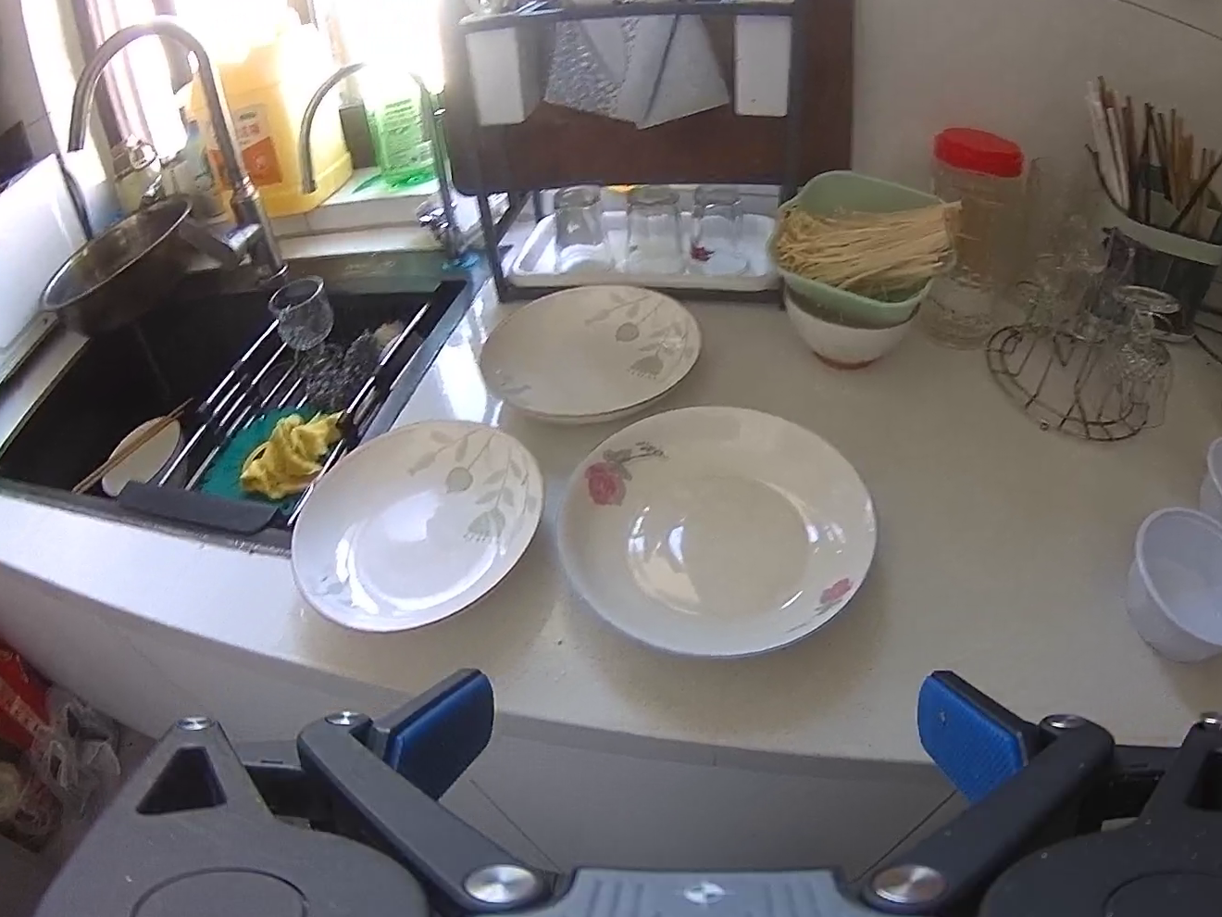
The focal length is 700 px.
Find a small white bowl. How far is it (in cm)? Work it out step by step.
Pixel: (844, 343)
Edge pixels: (791, 323), (894, 347)
Size in the image = sqrt((894 - 791)**2 + (347 - 323)**2) = 106 px
True size ~ 8.8 cm
Depth = focal length * true size / size in the image = 700 * 8.8 / 106 = 58.1 cm
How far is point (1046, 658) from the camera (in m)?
0.410
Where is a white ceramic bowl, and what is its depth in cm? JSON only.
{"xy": [1194, 593], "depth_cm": 43.4}
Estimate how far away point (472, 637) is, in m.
0.421
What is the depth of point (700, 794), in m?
0.430
